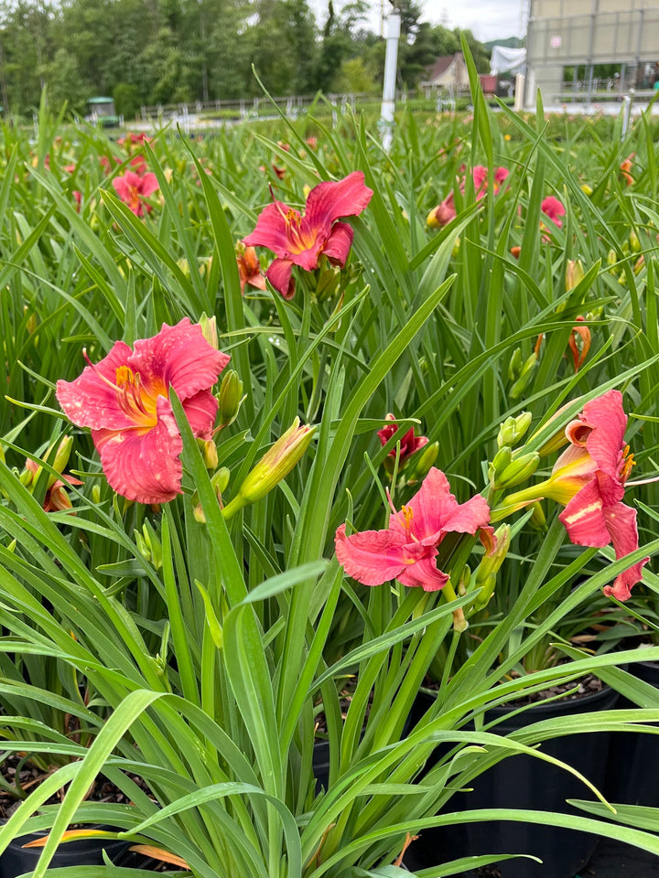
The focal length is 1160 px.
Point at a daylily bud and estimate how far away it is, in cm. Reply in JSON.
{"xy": [273, 465], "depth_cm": 68.4}
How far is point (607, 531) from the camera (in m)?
0.682
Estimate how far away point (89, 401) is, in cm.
68.9
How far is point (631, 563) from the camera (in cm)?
70.0
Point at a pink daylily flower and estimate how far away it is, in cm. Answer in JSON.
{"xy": [594, 487], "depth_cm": 68.3}
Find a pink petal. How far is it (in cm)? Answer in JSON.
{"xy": [144, 459], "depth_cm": 66.8}
